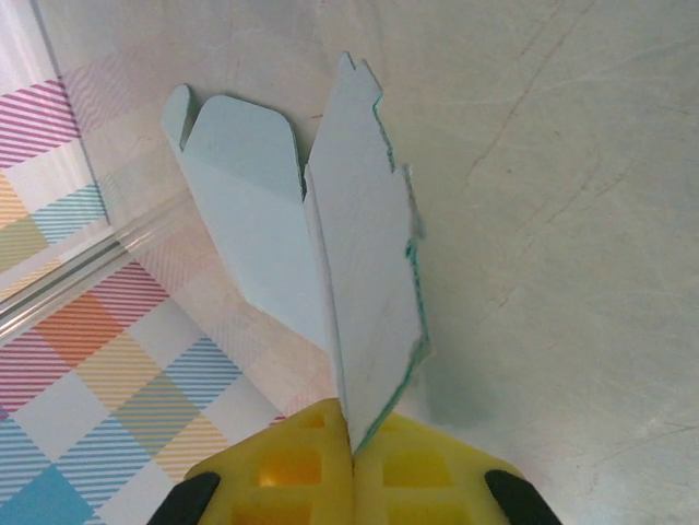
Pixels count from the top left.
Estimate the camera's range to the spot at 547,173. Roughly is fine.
~137 millimeters.
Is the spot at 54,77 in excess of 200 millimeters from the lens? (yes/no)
Yes.
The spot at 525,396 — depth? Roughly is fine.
~217 millimeters.
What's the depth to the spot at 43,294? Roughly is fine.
~627 millimeters.
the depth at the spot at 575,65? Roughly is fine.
~114 millimeters.
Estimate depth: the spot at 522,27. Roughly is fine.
~117 millimeters.
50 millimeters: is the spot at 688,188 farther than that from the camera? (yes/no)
Yes.
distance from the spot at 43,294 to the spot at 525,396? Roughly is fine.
~675 millimeters.
